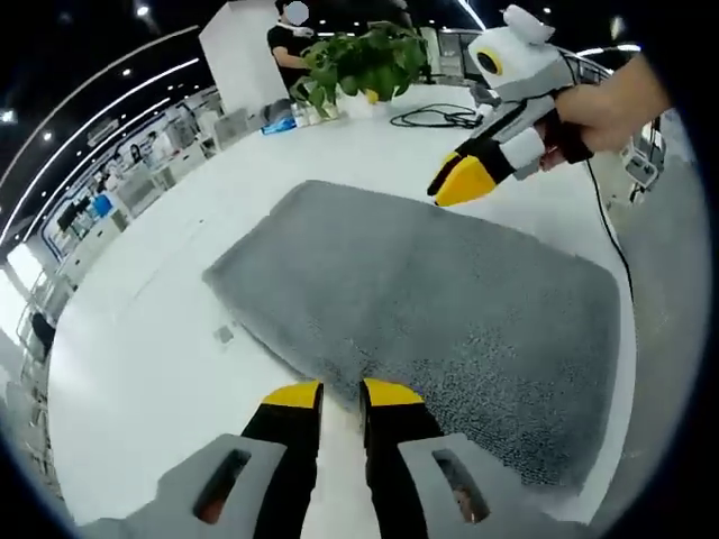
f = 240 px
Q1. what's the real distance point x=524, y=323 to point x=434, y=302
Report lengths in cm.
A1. 6.6 centimeters

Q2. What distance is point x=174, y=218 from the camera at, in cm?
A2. 42.1 centimeters

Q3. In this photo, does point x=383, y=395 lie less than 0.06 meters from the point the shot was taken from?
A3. nope

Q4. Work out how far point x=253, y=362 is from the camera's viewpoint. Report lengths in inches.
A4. 6.3 inches

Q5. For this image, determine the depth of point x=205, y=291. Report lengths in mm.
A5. 226 millimeters

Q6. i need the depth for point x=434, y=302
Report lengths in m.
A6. 0.148 meters

